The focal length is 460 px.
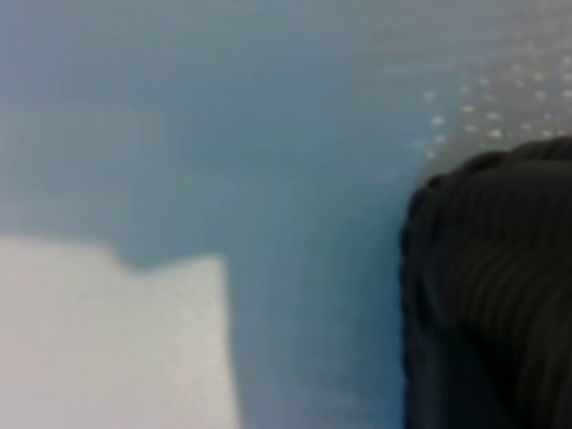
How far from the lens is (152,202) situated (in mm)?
117

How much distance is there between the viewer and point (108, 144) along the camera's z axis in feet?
0.36

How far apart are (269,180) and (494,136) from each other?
75 millimetres

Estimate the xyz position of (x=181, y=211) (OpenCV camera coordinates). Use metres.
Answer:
(-0.028, 0.002, 0.120)

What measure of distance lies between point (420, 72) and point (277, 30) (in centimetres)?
4.5

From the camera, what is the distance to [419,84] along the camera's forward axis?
13.6cm

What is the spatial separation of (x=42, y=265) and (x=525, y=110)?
0.478 feet

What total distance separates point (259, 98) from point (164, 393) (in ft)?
0.27

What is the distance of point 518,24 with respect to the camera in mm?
143

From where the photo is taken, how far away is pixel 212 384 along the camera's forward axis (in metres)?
0.13

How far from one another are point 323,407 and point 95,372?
0.07 m

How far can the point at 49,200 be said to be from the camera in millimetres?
109

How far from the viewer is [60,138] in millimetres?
108

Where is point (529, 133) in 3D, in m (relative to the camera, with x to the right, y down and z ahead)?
(0.077, -0.023, 0.152)

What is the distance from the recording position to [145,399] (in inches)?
4.88

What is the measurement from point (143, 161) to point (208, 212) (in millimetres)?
21

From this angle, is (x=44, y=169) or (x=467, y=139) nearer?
(x=44, y=169)

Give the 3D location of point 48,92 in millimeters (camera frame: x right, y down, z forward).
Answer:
(-55, -25, 106)

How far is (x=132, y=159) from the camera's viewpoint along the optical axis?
0.11m
